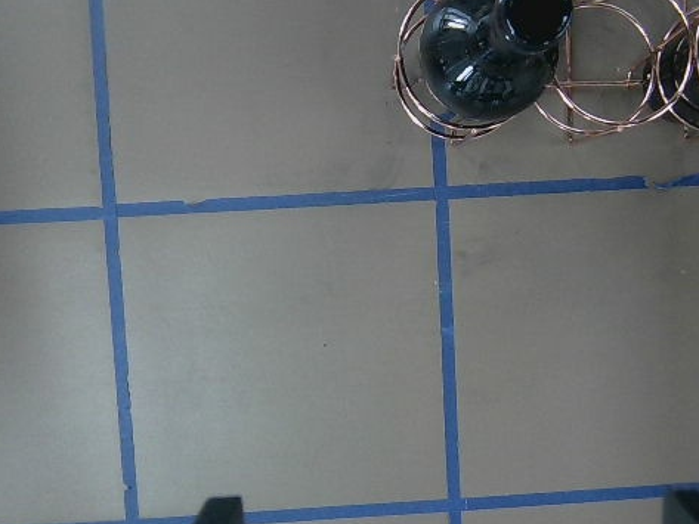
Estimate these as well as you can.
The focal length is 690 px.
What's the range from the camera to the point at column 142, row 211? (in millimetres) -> 520
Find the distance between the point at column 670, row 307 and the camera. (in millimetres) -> 509
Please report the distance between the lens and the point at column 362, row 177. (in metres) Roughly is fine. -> 0.51
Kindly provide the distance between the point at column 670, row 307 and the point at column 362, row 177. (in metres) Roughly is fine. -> 0.25
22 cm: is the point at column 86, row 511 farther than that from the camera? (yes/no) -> Yes
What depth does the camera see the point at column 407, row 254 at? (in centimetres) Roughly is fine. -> 51
